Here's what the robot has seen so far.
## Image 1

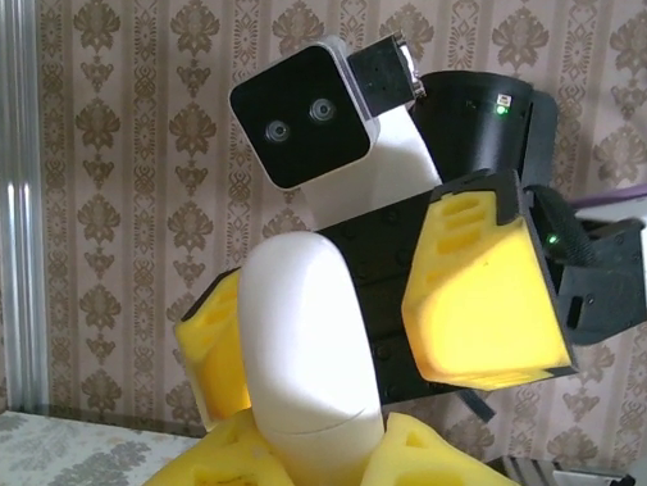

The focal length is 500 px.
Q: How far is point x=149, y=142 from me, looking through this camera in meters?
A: 0.708m
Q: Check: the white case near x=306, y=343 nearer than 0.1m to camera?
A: yes
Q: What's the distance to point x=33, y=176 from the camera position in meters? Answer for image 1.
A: 0.729m
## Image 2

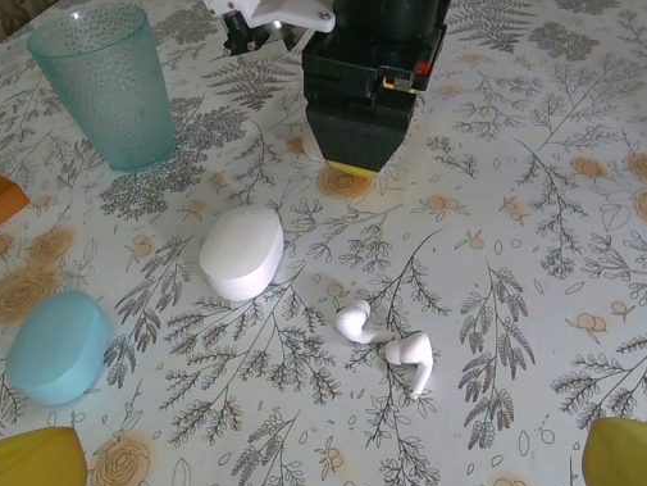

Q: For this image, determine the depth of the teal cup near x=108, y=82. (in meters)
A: 0.317m
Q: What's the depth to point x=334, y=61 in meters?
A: 0.264m
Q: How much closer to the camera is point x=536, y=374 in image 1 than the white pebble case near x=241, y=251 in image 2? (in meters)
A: 0.169m
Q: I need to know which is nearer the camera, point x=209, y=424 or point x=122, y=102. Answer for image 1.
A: point x=209, y=424
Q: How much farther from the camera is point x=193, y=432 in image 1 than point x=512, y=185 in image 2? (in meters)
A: 0.423m
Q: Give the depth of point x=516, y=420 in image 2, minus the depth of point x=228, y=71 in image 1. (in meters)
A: -0.460m
